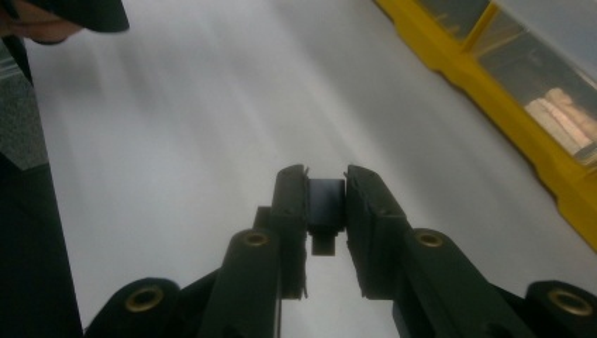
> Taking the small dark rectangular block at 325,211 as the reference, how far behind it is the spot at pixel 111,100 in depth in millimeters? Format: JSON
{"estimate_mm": 146}
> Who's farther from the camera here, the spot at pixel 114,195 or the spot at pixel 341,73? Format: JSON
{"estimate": "spot at pixel 341,73"}
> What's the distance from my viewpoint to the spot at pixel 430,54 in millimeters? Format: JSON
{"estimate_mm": 252}
